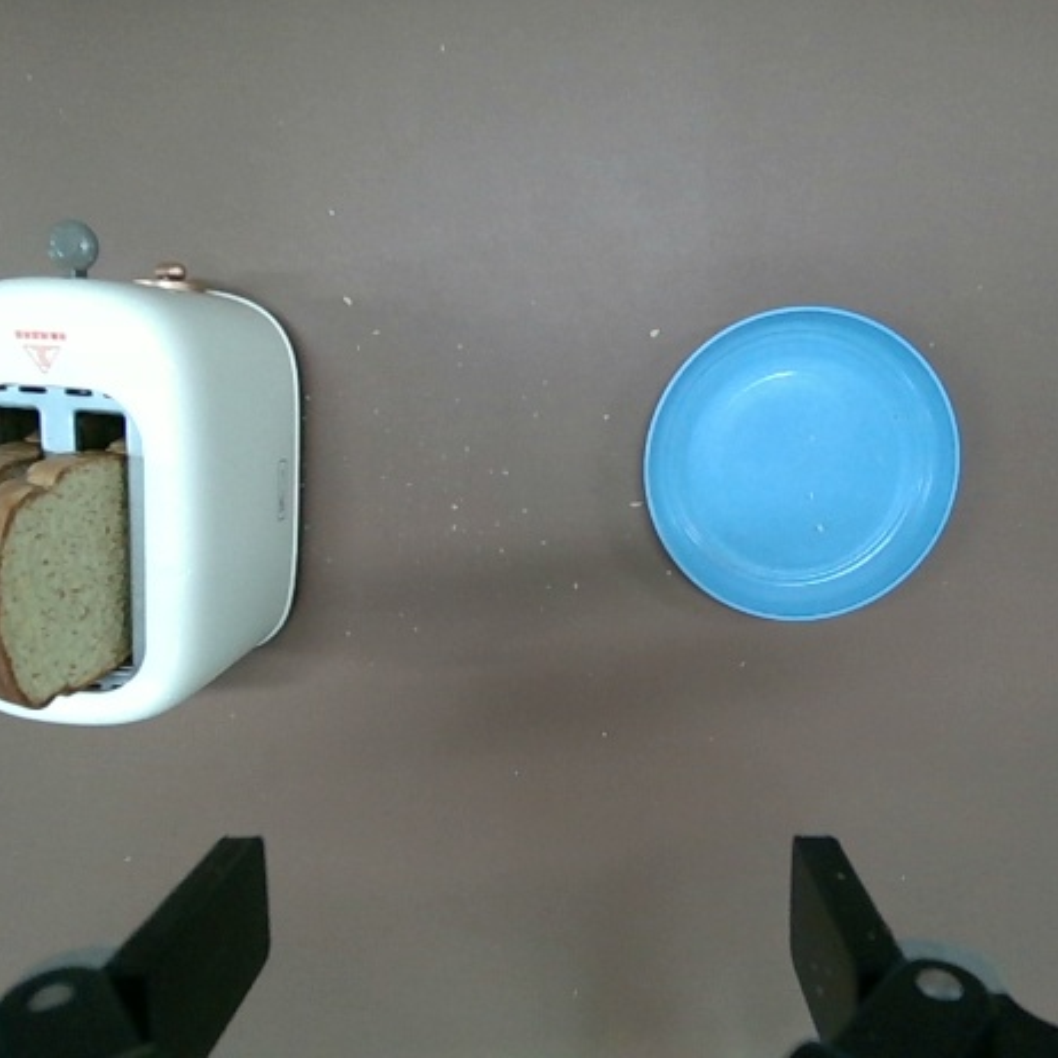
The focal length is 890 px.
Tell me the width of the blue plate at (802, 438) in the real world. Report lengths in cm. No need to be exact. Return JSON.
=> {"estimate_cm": 20}
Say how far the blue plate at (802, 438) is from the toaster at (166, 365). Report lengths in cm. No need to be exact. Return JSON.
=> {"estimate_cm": 37}
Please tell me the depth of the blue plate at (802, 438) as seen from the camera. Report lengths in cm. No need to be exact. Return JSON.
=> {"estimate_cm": 57}
